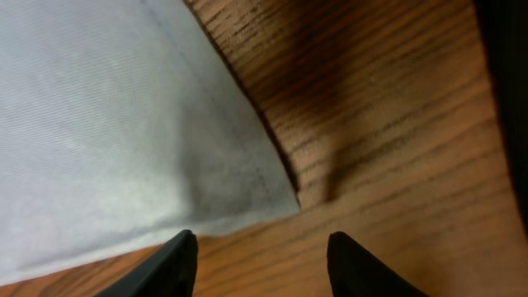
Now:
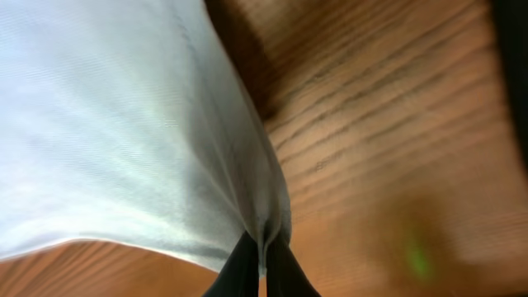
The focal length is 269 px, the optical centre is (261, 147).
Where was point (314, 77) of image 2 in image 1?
[303, 147]
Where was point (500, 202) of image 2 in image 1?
[503, 274]
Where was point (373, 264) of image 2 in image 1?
out of view
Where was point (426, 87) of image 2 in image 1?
[426, 161]
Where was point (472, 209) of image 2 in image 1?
[473, 279]
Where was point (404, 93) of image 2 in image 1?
[402, 165]
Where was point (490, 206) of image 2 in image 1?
[492, 277]
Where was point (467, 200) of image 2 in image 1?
[467, 271]
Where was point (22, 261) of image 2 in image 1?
out of view
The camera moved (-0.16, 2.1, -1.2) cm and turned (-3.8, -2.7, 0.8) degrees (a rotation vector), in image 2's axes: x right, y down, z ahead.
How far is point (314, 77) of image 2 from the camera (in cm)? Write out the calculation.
In image 1: (303, 147)
Lens distortion: small
With the camera's turn undone = (303, 147) rotated by (3.8, 2.7, -0.8) degrees = (316, 128)
Shift in y = 128 − 77 = 51 px
Pixels from centre = 128 − 147 = -19 px
Depth = (focal length × move down − pixels from centre × move ahead) / shift = (269 × 2.1 − (-19) × (-1.2)) / 51 = (564.9 − 22.8) / 51 = 542.1 / 51 = 10.6 cm
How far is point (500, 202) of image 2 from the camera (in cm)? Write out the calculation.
In image 1: (503, 274)
Lens distortion: small
With the camera's turn undone = (503, 274) rotated by (3.8, 2.7, -0.8) degrees = (521, 254)
Shift in y = 254 − 202 = 52 px
Pixels from centre = 254 − 147 = 107 px
Depth = (focal length × move down − pixels from centre × move ahead) / shift = (269 × 2.1 − 107 × (-1.2)) / 52 = (564.9 − (-128.4)) / 52 = 693.3 / 52 = 13.3 cm
